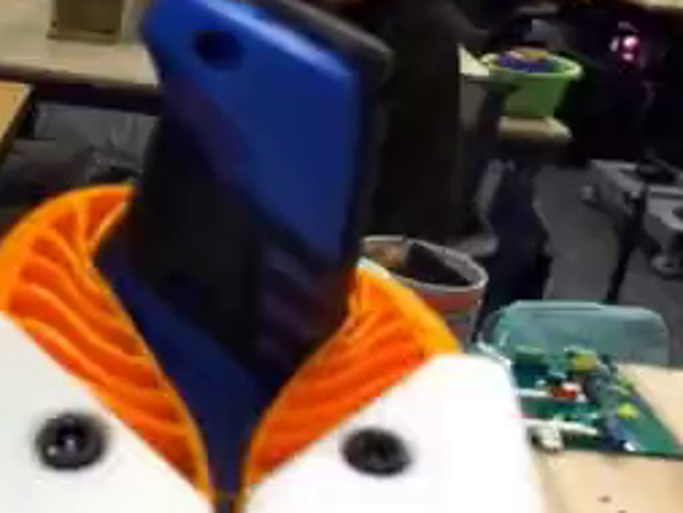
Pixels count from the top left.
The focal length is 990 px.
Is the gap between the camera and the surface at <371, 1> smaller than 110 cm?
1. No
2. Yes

1

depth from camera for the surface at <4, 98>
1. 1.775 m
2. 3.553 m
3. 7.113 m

1

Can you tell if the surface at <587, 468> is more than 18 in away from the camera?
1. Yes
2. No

1

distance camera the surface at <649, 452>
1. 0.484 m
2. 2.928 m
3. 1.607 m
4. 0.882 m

4

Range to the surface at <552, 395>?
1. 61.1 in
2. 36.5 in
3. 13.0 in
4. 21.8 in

2

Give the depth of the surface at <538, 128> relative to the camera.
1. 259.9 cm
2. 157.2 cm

1

